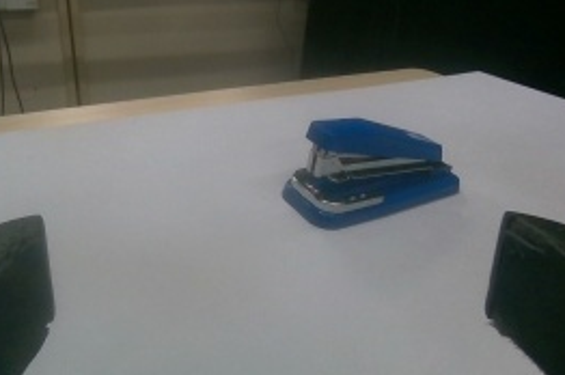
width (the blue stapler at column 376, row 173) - 6.5 cm
